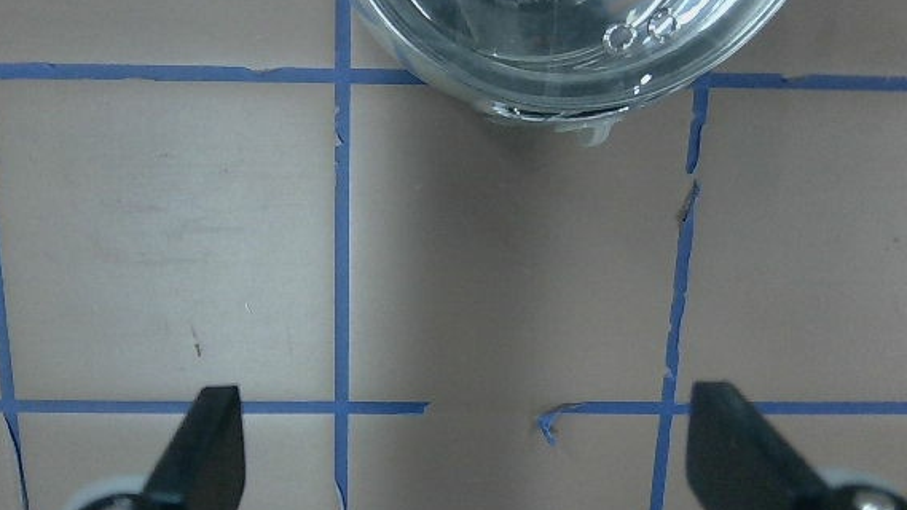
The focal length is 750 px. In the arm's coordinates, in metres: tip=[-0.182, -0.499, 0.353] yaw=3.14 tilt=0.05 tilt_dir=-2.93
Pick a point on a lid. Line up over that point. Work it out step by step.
Lid: at (558, 10)
Spot straight below the gripper: (415, 178)
Error right in the picture ≈ 0.084 m
Error up in the picture ≈ 0.104 m
Picture right, in the arm's axes = (cos(yaw), sin(yaw)) = (cos(3.14), sin(3.14)) = (-1.000, 0.002)
Picture up, in the arm's axes = (-sin(yaw), cos(yaw)) = (-0.002, -1.000)
Move = error right × picture right + error up × picture up = 0.084 × (-1.000, 0.002) + 0.104 × (-0.002, -1.000) = (-0.084, -0.104) m
Target = tip + move = (-0.182, -0.499) + (-0.084, -0.104) = (-0.266, -0.603) m
Length of the move = √((-0.084)² + (-0.104)²) = 0.134 m
Lined up to begin with (within 0.02 m)? 0.134 ≥ 0.02, so no
